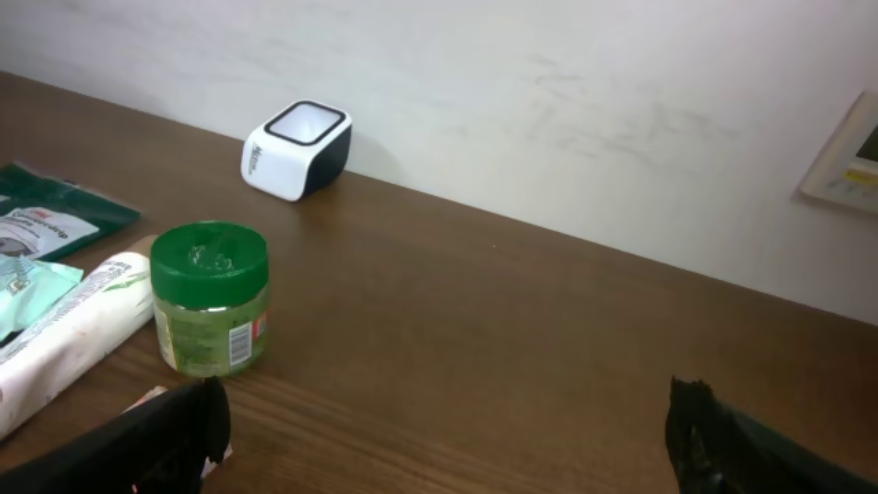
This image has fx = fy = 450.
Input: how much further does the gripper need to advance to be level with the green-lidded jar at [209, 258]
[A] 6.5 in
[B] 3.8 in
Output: [A] 6.5 in
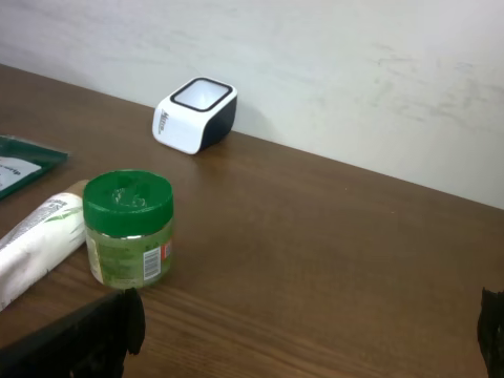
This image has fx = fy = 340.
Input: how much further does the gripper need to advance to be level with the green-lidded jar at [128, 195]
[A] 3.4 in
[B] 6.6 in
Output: [B] 6.6 in
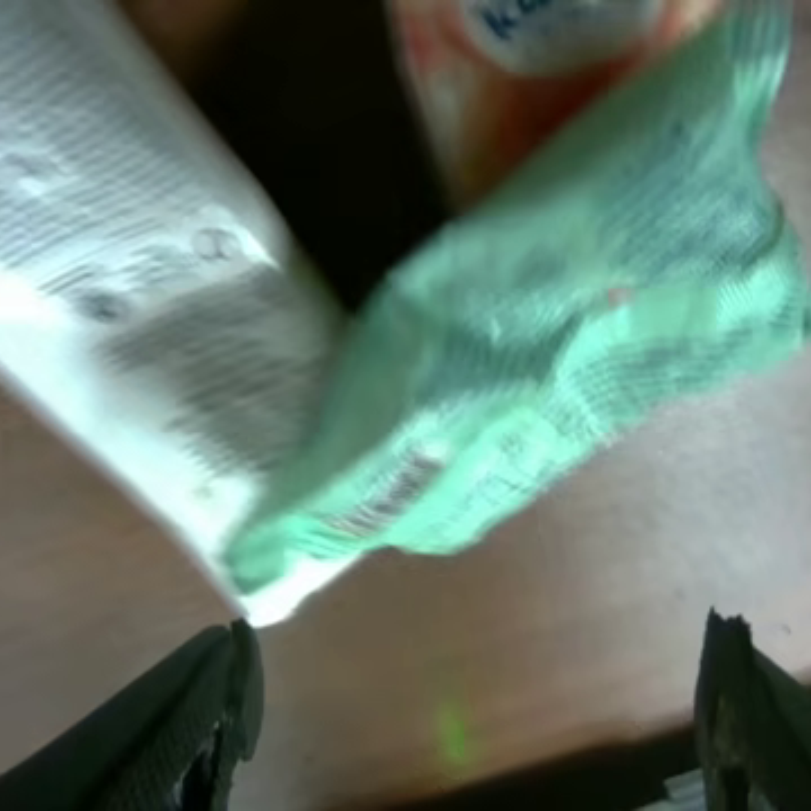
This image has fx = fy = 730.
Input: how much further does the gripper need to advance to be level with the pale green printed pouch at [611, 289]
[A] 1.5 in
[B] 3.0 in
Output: [A] 1.5 in
